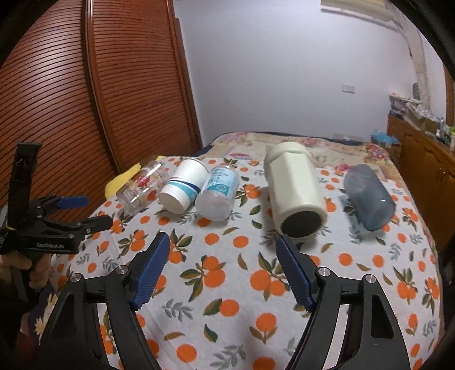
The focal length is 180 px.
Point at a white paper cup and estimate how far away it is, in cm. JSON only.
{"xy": [182, 189], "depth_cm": 27.5}
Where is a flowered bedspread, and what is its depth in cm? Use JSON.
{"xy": [221, 307], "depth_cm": 15.8}
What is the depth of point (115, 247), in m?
0.242
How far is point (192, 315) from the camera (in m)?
0.152
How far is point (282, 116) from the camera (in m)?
1.887
